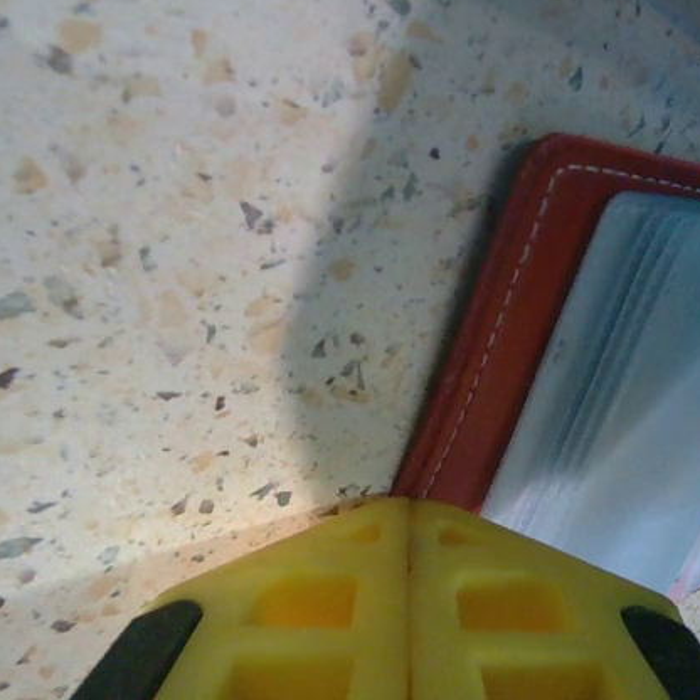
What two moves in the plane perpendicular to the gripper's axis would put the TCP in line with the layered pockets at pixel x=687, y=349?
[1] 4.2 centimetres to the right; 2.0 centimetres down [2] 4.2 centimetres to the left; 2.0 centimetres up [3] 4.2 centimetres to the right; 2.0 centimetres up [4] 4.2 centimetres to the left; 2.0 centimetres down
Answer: 3
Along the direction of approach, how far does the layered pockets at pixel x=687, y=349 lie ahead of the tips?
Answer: 1.8 centimetres
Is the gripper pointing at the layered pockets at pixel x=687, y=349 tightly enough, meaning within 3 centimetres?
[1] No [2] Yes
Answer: 1
